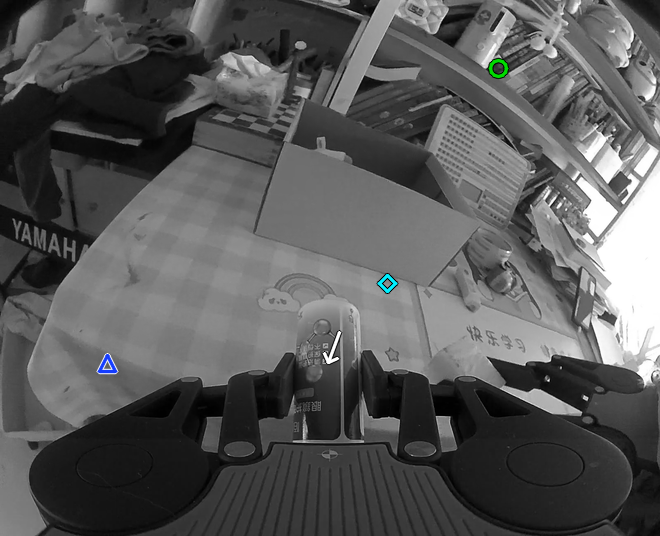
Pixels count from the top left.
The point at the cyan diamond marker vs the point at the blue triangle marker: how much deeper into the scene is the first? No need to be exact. The point at the cyan diamond marker sits 20 cm further back.
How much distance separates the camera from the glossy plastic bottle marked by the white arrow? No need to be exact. The glossy plastic bottle marked by the white arrow sits about 13 cm away.
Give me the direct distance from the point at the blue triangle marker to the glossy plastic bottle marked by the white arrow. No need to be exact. I'd say 18 cm.
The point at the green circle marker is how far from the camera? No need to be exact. The point at the green circle marker sits about 54 cm away.
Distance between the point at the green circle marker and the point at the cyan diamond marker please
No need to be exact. It's about 66 cm.
